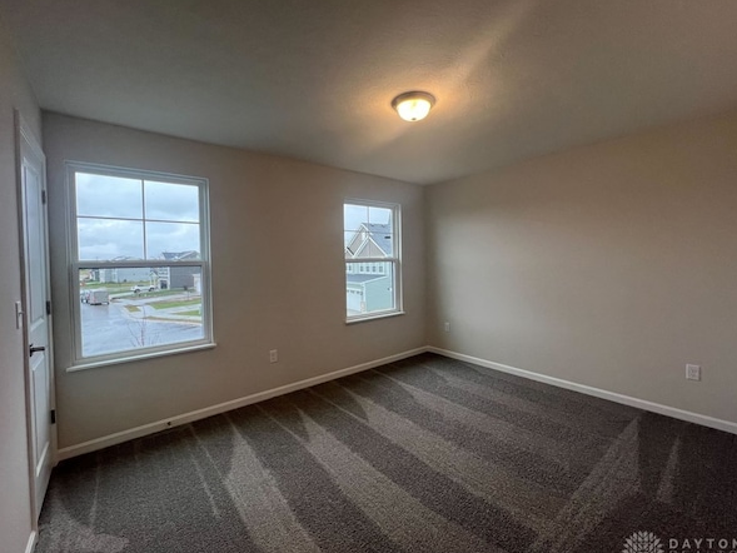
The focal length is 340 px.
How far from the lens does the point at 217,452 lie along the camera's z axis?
2410 mm

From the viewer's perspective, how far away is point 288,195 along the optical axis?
3.36 metres

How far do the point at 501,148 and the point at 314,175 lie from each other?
1864 millimetres

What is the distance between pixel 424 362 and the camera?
4.29 m

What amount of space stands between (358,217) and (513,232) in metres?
1.78

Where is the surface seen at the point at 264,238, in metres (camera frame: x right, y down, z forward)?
(-0.99, -0.37, 3.23)

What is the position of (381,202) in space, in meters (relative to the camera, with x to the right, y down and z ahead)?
(0.16, -0.93, 4.20)

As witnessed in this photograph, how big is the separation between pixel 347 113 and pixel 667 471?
121 inches

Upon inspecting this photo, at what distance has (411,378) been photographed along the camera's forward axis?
374cm

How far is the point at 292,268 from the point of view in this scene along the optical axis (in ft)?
11.3

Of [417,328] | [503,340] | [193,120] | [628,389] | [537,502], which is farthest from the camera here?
[417,328]

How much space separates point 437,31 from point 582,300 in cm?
281

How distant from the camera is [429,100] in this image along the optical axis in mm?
2105

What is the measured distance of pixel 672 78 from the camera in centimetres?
194

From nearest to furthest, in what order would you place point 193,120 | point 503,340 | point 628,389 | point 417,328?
point 193,120 → point 628,389 → point 503,340 → point 417,328

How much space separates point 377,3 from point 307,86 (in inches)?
29.2

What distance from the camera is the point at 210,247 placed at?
115 inches

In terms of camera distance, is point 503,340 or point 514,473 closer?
point 514,473

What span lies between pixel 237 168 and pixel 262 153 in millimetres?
285

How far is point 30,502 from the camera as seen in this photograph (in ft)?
5.47

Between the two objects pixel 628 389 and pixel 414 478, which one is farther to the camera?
pixel 628 389

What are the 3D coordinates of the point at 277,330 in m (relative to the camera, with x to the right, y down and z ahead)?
(-0.90, 0.53, 3.36)

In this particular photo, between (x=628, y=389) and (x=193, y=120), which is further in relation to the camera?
(x=628, y=389)
